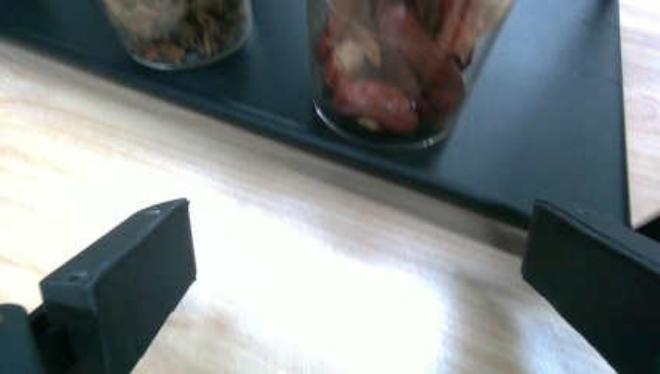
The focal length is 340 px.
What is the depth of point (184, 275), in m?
0.082
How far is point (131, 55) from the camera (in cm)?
15.6
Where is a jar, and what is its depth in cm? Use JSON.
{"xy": [399, 50], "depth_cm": 10.2}
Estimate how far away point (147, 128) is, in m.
0.146
